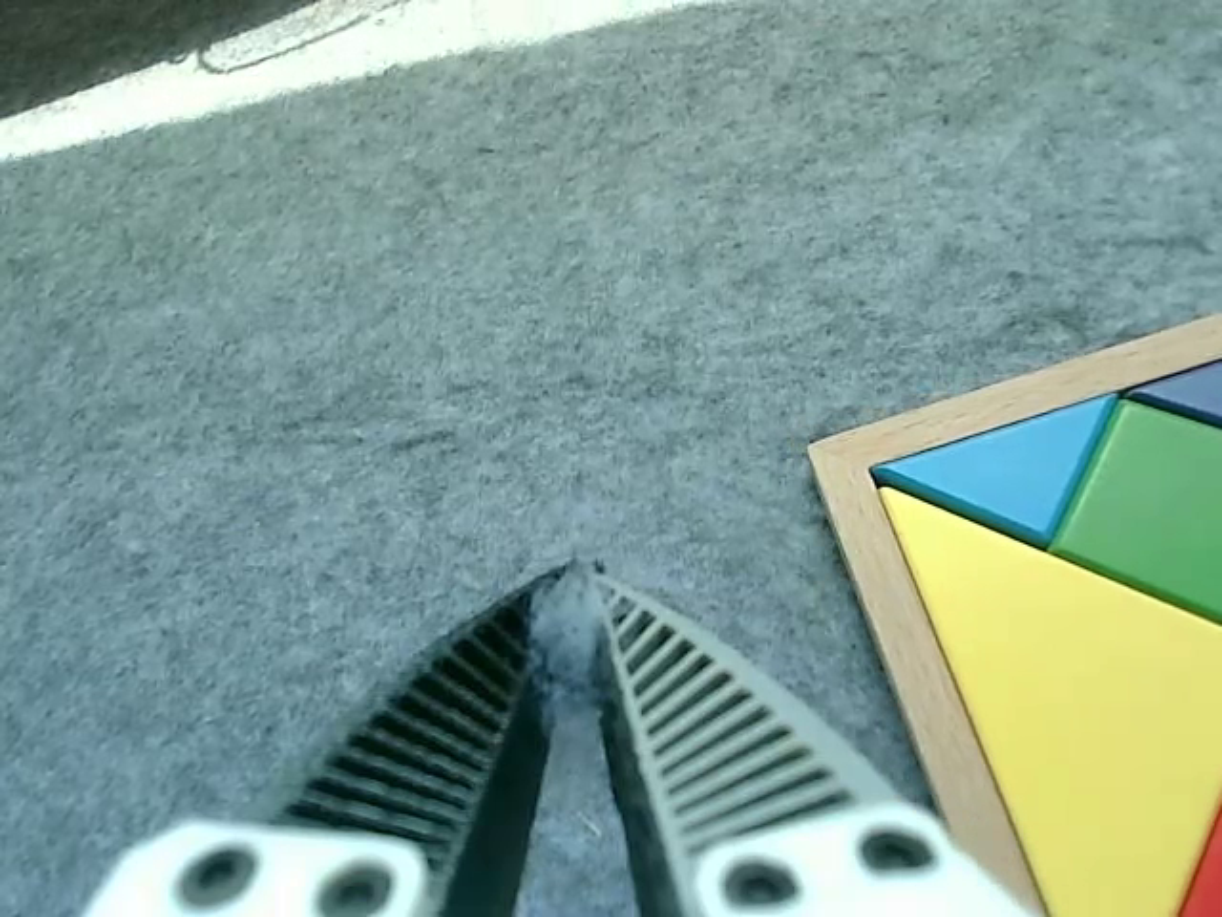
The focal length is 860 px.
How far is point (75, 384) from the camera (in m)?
0.271
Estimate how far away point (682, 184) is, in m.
0.233
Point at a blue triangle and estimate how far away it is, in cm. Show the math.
Position in the image: (1012, 476)
Opposite edges: (993, 430), (1027, 541)
Apparent size = √((1027 − 993)² + (541 − 430)²) = 116 px
Real size ≈ 2.3 cm
Distance from the camera = focal length × real size / apparent size = 860 × 2.3 / 116 = 17.1 cm
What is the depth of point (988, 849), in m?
0.142
